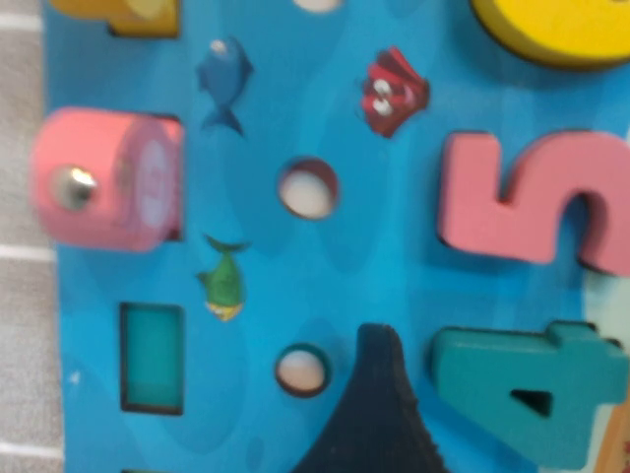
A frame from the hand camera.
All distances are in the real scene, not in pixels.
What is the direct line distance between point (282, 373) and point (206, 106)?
Approx. 6cm
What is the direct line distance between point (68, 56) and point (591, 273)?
Approx. 11cm
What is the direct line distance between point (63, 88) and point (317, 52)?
Approx. 5cm
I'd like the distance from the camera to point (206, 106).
Approx. 12cm
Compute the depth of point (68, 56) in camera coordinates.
Approx. 12cm
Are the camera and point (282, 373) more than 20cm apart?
No
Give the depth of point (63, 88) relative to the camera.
Approx. 12cm
